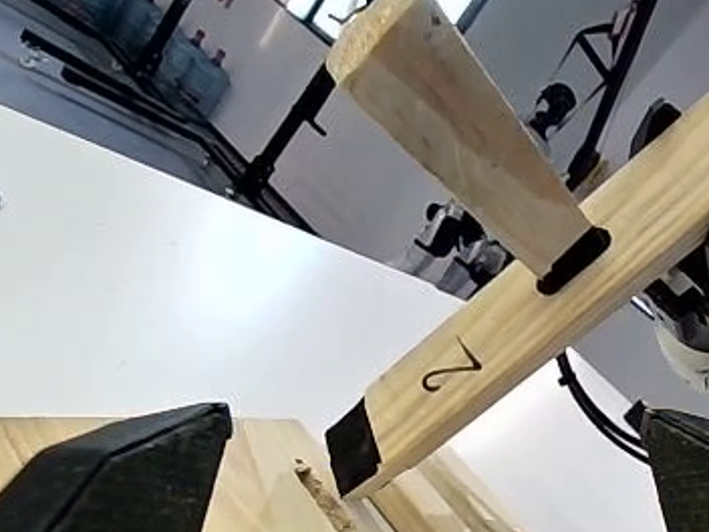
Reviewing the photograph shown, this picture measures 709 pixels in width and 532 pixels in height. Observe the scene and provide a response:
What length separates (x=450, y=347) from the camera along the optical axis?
24.4 cm

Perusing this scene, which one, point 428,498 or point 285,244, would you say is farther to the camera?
point 285,244

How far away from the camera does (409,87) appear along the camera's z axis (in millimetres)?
159

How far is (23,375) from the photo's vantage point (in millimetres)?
260

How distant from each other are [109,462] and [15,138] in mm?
433

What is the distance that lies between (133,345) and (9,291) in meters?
0.055

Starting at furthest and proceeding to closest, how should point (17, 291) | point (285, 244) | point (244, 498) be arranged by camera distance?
point (285, 244), point (17, 291), point (244, 498)

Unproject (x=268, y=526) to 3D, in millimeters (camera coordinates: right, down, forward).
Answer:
(-31, 94, 216)

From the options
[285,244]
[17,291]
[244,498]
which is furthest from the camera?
[285,244]

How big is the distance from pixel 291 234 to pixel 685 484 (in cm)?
60.4

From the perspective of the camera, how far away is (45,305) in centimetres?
31.0

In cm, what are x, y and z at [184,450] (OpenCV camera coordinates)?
(-2.3, 2.5, 8.4)

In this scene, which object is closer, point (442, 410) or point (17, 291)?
point (442, 410)

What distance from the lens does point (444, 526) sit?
0.974 feet

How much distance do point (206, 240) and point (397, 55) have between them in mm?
372

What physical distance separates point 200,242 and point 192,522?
42.2cm

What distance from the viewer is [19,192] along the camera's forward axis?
389 mm

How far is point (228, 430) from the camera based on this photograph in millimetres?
97

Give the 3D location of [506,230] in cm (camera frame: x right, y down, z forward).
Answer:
(4.9, -1.1, 19.5)

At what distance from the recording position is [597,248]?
216 millimetres

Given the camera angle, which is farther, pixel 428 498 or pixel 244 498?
pixel 428 498

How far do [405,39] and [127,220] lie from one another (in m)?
0.337

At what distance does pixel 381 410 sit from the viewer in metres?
0.255
